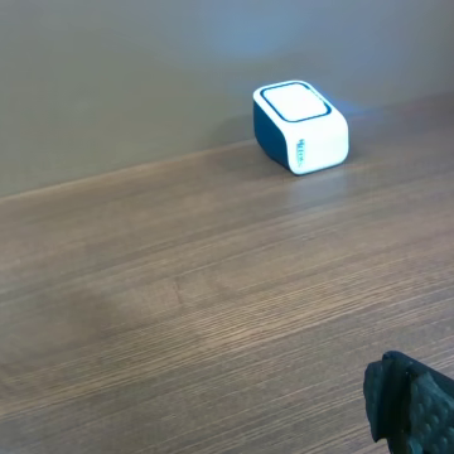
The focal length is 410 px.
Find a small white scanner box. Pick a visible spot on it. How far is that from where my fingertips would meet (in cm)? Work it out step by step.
Where the fingertips would meet: pixel (178, 373), depth: about 9.5 cm
Small white scanner box: pixel (300, 125), depth: about 50.4 cm
Forward = object depth - fingertip depth = 50.4 - 9.5 = 40.9 cm
Right of the fingertips: about 14.7 cm
Down from the fingertips: about -16.0 cm
Straight-line distance = sqrt(forward^2 + right^2 + down^2) = sqrt(40.9^2 + 14.7^2 + (-16.0)^2) = 46.3 cm
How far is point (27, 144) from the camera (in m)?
0.56
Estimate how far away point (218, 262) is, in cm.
39.6
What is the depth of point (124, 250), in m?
0.43
